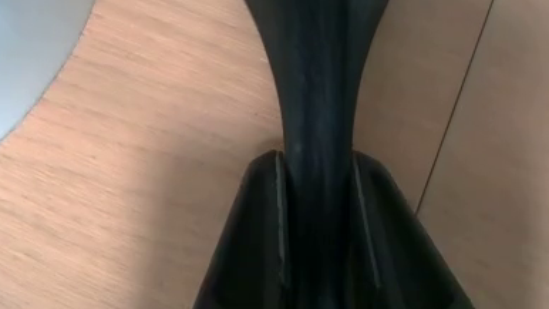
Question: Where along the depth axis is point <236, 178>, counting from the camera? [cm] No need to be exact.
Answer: It's about 15 cm away.

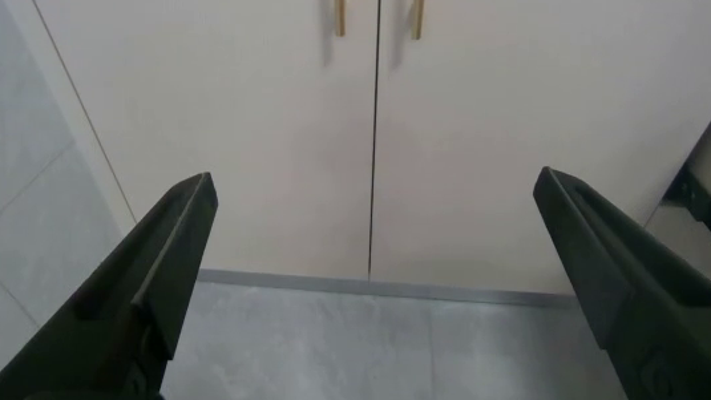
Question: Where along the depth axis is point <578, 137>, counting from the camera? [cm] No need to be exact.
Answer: It's about 57 cm away.

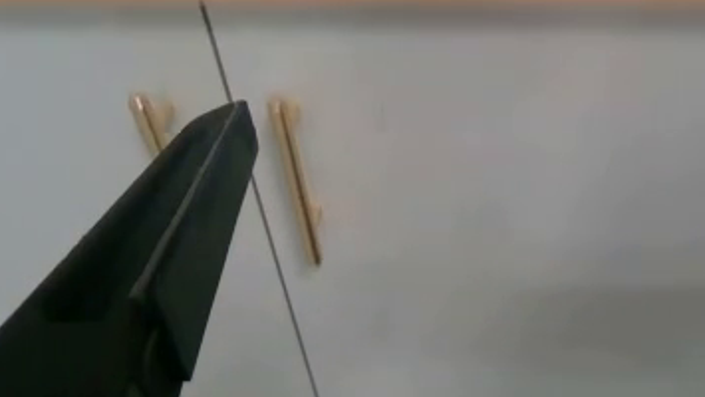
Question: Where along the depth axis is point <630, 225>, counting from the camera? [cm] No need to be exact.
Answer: It's about 44 cm away.

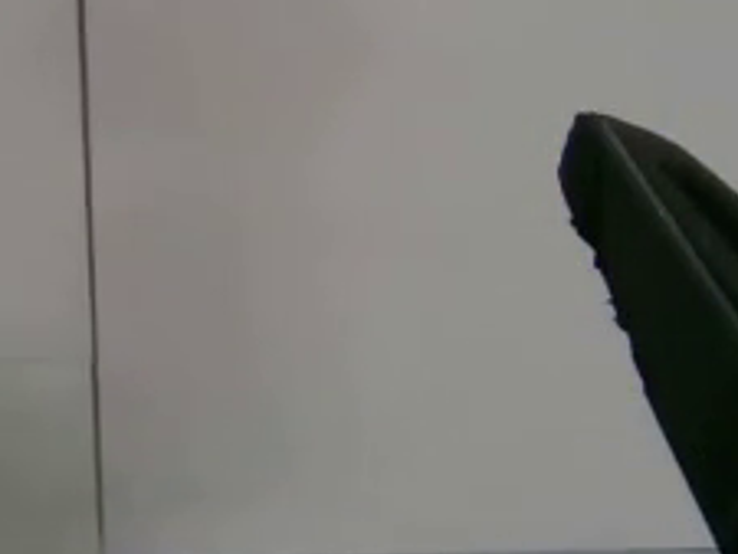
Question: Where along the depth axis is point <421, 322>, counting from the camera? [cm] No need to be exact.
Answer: It's about 51 cm away.

